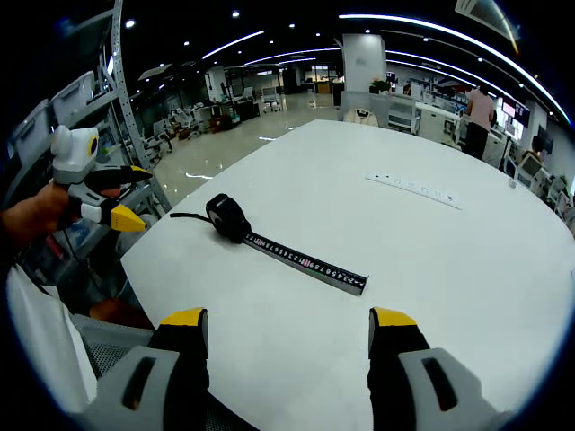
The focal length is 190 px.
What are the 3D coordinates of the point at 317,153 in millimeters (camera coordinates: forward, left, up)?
(635, -93, 237)

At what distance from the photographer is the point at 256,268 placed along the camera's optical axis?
1.043ft

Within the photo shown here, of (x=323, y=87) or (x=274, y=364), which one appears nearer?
(x=274, y=364)

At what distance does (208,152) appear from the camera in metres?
3.166

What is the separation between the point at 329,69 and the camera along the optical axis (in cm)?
463.0

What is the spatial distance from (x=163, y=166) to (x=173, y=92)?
3254 millimetres

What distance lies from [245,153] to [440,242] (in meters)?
2.951

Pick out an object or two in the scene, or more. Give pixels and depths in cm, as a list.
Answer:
- black tape measure [228, 216]: 33.2 cm
- white power strip [415, 186]: 44.9 cm

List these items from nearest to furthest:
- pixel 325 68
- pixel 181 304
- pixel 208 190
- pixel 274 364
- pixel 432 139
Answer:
pixel 274 364 < pixel 181 304 < pixel 208 190 < pixel 432 139 < pixel 325 68

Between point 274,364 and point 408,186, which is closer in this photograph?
point 274,364

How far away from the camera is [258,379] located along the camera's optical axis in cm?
18.2

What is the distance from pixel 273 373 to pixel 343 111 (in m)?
1.868

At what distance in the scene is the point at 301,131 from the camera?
2.830 feet

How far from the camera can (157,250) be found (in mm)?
372

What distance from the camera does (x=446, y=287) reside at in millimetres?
232

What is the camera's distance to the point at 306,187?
1.582ft

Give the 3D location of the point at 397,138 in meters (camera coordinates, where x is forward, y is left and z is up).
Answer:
(0.744, -0.508, 0.396)

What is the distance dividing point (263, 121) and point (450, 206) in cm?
467.4
